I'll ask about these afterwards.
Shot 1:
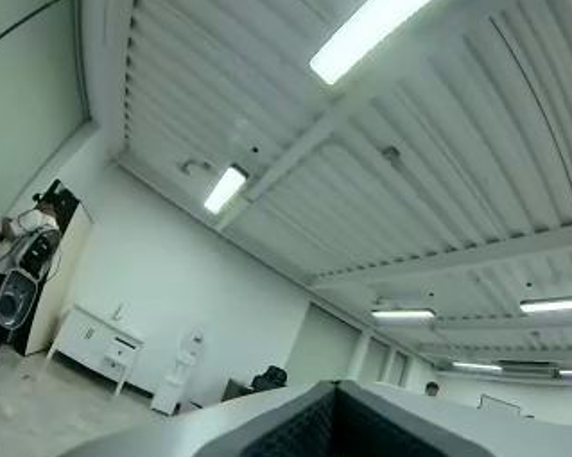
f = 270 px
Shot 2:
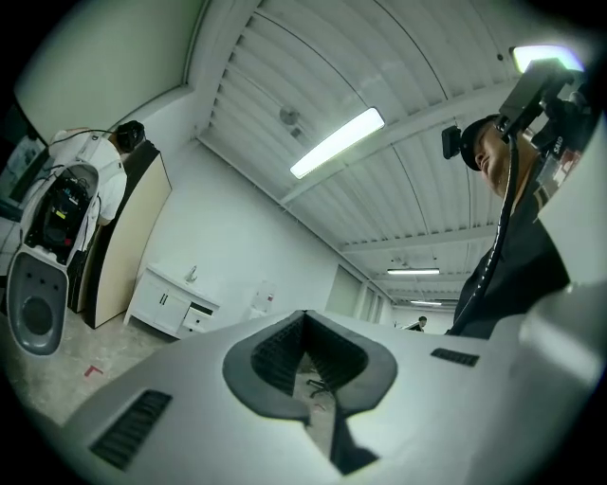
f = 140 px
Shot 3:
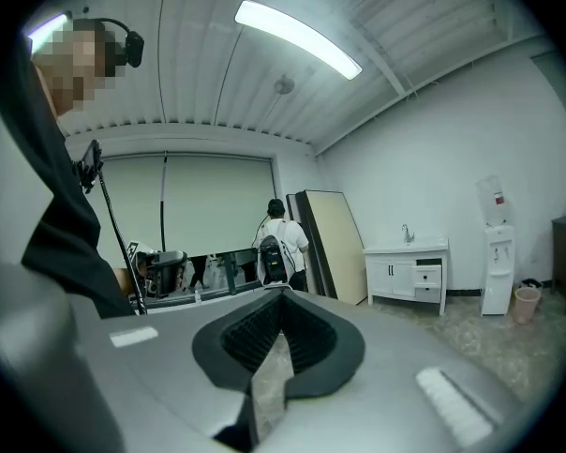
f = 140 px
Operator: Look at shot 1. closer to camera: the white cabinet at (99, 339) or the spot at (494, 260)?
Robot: spot at (494, 260)
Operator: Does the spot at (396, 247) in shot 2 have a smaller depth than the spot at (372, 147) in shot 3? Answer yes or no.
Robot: No
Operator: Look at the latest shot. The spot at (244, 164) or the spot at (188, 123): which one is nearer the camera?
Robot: spot at (188, 123)
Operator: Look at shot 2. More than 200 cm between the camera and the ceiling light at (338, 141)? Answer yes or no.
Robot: No
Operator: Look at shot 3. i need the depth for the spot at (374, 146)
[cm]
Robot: 185
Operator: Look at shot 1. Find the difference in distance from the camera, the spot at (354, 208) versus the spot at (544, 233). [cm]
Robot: 109
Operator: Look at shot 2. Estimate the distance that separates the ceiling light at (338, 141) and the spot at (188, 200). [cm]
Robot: 226
